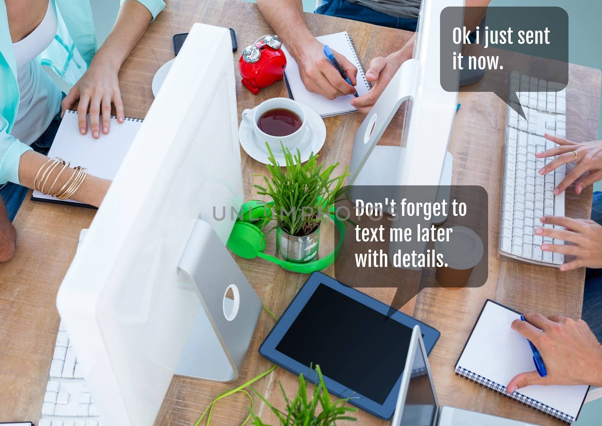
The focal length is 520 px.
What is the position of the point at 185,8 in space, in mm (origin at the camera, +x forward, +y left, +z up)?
(1336, 294, 521)

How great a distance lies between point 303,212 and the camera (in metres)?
0.83

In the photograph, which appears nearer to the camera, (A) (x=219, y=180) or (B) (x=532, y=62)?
(A) (x=219, y=180)

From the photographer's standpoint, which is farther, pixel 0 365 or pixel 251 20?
pixel 251 20

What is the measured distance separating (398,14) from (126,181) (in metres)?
1.26

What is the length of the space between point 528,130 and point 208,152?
754mm

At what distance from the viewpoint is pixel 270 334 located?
2.81 ft

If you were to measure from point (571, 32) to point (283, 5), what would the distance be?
5.96ft

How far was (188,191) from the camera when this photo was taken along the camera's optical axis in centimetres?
63

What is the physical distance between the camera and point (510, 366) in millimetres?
850

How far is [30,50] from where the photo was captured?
48.2 inches

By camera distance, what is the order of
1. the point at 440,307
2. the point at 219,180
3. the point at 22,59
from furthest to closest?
1. the point at 22,59
2. the point at 440,307
3. the point at 219,180

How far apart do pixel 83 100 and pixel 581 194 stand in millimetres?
1059

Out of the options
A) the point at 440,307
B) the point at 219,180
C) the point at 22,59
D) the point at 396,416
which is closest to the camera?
the point at 396,416

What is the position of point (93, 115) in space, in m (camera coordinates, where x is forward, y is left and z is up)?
(1.11, 0.44, 0.20)

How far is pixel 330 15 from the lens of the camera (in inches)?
57.0

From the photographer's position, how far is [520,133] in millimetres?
1109

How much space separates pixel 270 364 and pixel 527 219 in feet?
1.82

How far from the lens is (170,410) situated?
31.7 inches

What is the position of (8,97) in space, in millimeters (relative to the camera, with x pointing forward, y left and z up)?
(1149, 640, 252)

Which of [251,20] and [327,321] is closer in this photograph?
[327,321]

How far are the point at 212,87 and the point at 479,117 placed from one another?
28.5 inches

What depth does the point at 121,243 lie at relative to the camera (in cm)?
47
